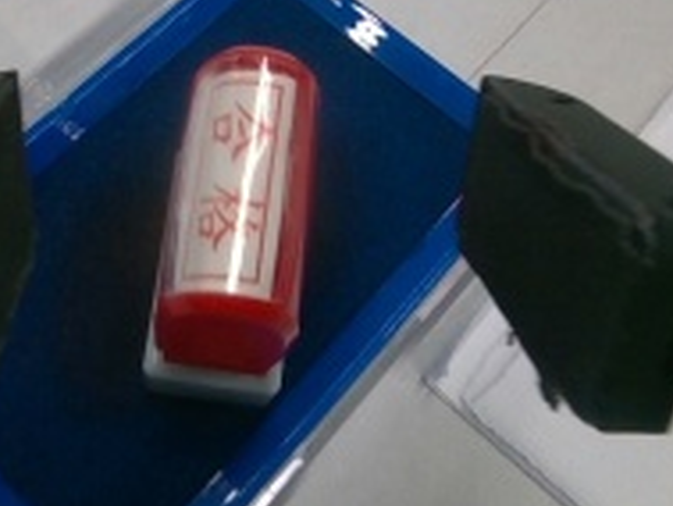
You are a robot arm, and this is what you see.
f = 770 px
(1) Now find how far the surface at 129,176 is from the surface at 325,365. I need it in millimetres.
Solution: 54 mm
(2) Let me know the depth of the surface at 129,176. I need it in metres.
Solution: 0.154 m
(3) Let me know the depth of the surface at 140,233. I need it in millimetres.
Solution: 151 mm
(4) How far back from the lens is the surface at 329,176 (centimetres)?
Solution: 16.4 cm
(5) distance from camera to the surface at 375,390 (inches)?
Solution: 6.5 in
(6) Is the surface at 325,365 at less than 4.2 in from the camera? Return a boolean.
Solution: False
